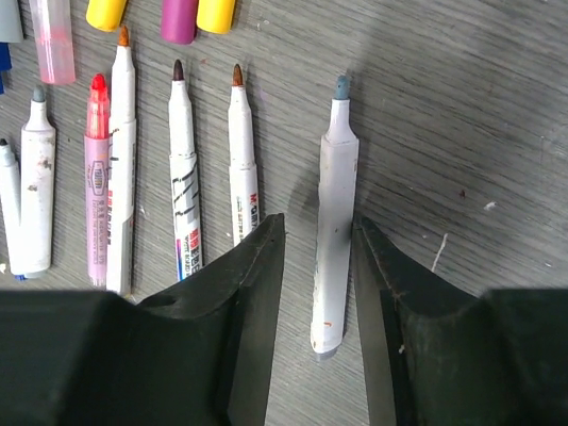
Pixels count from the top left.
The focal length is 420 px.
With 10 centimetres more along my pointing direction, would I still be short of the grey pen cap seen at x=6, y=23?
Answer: no
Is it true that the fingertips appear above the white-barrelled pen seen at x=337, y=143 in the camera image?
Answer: No.
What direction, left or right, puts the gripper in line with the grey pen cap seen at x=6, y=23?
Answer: Left, as far as I can tell.
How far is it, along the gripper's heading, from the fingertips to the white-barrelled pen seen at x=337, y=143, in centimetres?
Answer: 1.1 centimetres more.
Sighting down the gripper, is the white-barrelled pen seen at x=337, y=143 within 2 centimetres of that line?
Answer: no
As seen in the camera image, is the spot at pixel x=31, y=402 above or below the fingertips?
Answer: The spot at pixel x=31, y=402 appears below the fingertips in the camera image.
